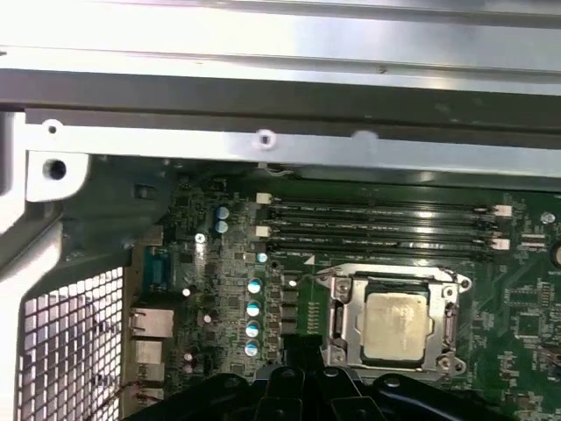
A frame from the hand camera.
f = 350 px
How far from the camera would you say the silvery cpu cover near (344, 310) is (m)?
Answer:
The depth is 0.225 meters.
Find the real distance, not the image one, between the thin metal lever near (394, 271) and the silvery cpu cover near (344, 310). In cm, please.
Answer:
4.2 centimeters
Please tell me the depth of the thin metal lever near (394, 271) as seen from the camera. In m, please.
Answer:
That's 0.229 meters.
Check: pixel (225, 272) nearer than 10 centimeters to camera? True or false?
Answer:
False.
